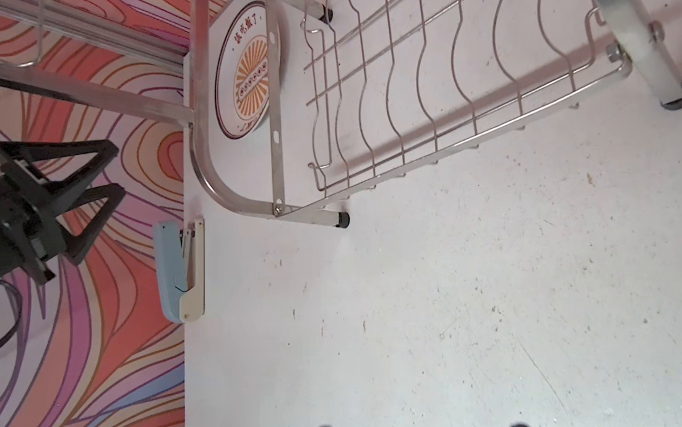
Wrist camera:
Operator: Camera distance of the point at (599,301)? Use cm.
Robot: 24.2 cm
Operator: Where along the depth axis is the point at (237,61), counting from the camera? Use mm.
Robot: 660 mm
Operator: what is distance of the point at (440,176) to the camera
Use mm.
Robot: 350 mm
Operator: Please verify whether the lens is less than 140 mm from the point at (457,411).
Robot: no
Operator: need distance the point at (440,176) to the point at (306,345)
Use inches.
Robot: 9.8 in
